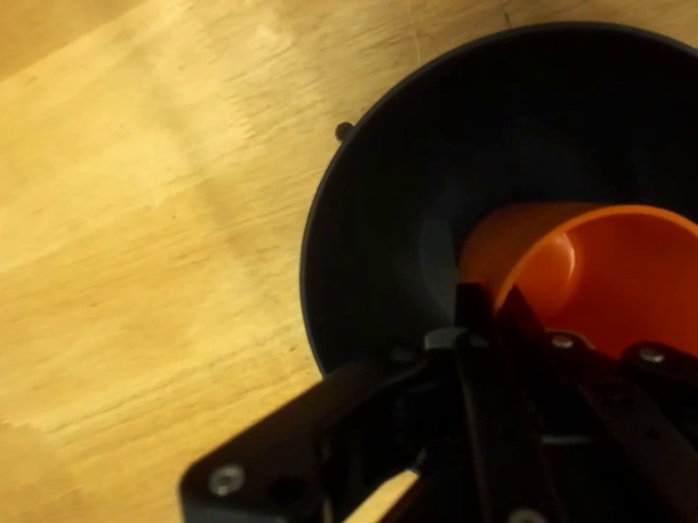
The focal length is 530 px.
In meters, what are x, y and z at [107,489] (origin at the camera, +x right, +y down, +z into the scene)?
(-0.141, 0.134, 0.326)

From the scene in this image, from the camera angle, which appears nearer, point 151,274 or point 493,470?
point 493,470

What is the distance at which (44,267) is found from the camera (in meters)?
0.29

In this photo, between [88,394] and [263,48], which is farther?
[88,394]

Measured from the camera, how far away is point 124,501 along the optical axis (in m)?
0.33

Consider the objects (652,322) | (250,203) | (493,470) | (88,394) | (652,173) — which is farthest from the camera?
(88,394)

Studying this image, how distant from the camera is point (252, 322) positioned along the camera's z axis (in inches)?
10.98

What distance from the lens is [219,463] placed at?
3.53 inches

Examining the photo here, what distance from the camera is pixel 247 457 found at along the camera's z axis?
3.55 inches

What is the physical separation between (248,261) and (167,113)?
7.8cm

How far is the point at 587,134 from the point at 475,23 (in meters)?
0.07

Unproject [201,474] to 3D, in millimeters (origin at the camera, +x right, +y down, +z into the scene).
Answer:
(-23, 34, 87)

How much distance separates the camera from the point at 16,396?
31.7 cm

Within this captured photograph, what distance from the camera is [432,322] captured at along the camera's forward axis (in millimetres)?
239

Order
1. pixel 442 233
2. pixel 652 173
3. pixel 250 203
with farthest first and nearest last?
pixel 250 203, pixel 442 233, pixel 652 173

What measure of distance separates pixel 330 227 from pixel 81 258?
0.15 metres

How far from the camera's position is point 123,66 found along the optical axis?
253 millimetres

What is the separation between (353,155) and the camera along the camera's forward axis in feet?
0.61

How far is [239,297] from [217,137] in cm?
7.9

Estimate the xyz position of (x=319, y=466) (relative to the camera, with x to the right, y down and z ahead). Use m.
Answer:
(-0.005, 0.035, 0.092)

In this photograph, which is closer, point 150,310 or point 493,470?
point 493,470

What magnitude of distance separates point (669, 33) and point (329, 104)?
0.478 ft
